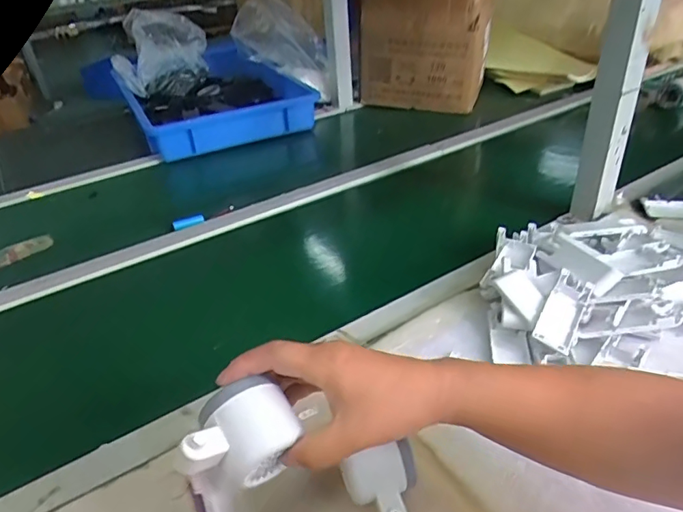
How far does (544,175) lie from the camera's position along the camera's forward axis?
1.565m

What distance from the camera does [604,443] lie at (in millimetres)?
324

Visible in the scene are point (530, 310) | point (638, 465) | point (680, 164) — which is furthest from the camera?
point (680, 164)

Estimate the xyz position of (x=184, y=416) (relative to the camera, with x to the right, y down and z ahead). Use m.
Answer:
(-0.155, 0.158, 0.512)

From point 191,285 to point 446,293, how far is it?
0.457m

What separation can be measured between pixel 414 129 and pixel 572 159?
0.570 metres

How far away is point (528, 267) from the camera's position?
60.7 cm

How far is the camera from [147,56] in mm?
1317

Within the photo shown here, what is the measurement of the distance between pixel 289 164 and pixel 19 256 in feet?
1.862

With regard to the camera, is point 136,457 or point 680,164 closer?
point 136,457

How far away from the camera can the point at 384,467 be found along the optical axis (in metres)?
0.415

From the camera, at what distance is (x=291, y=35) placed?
1241 millimetres

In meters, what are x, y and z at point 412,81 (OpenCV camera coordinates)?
(0.163, -0.398, 1.181)

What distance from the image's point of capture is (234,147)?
1.089 meters

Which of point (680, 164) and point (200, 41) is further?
point (200, 41)

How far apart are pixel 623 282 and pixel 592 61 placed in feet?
2.874

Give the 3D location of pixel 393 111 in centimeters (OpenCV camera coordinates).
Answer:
(12.5, -34.6, 124.0)

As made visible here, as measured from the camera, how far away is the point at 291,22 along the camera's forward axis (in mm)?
1230

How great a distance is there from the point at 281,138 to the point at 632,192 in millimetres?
686

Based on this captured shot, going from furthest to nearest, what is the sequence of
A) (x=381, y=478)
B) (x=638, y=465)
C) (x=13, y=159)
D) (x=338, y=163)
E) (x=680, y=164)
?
1. (x=338, y=163)
2. (x=13, y=159)
3. (x=680, y=164)
4. (x=381, y=478)
5. (x=638, y=465)

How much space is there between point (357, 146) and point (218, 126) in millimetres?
376

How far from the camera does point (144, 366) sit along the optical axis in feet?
2.915

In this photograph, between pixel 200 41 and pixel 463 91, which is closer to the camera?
pixel 463 91
